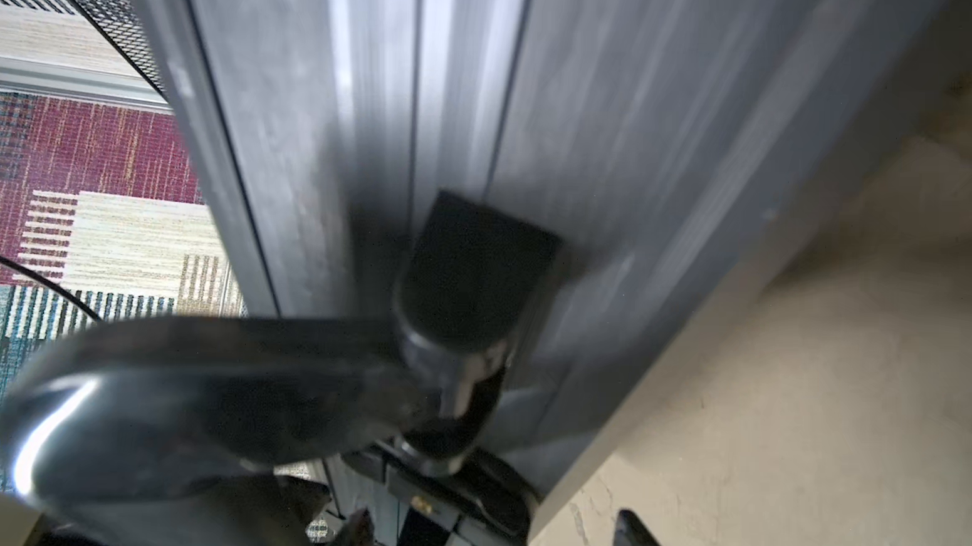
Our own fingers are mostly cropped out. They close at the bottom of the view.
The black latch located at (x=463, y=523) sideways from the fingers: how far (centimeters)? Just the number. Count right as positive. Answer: -0.7
